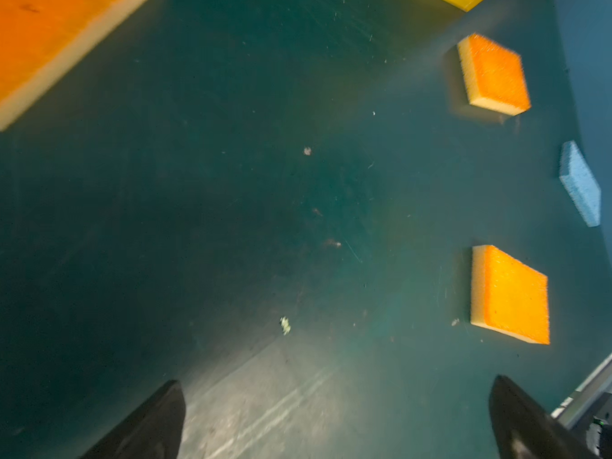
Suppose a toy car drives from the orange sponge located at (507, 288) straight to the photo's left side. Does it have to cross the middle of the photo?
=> yes
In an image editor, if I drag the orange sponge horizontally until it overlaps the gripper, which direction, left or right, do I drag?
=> left
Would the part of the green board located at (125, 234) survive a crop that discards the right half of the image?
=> yes
